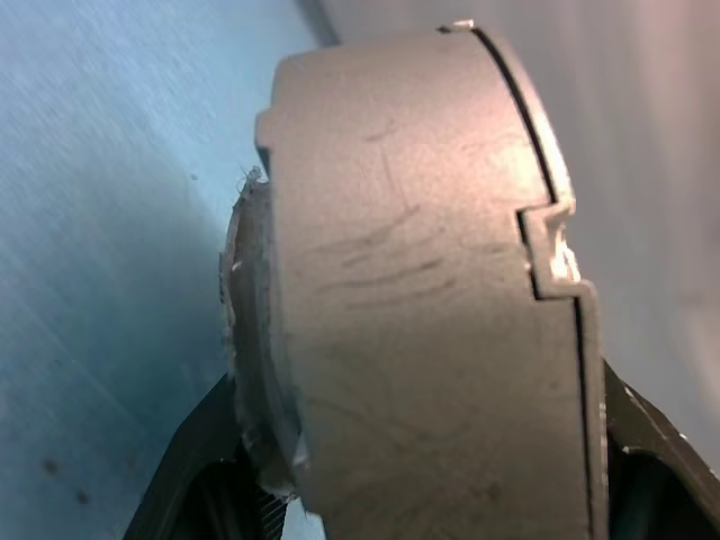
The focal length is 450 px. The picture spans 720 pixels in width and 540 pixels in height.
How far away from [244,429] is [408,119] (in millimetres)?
52

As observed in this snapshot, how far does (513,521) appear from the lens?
5.9cm

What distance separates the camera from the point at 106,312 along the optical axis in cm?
10.1

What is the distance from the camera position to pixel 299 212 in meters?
0.058

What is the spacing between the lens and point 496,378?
5.6cm

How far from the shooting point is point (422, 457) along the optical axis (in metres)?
0.057

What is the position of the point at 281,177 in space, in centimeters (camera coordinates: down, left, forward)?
(-1.3, 1.0, 6.0)

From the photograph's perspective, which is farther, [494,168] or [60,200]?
[60,200]

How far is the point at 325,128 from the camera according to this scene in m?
0.062

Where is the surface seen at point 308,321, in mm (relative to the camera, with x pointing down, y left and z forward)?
(6, 6, 56)

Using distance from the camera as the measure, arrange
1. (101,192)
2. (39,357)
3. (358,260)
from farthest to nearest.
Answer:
(101,192) > (39,357) > (358,260)

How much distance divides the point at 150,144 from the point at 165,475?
102 mm

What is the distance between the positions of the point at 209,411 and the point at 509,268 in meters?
0.053

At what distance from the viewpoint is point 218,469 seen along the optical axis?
66 millimetres

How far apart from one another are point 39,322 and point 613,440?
0.105m

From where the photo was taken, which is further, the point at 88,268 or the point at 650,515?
the point at 88,268

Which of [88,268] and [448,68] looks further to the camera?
[88,268]

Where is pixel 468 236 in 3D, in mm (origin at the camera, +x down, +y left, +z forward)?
(-5, -14, 58)

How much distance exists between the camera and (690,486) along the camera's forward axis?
0.198ft

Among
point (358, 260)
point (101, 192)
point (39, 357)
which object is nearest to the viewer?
point (358, 260)

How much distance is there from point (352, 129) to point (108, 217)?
0.079m

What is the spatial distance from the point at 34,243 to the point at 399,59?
0.083 metres

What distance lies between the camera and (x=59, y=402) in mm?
86
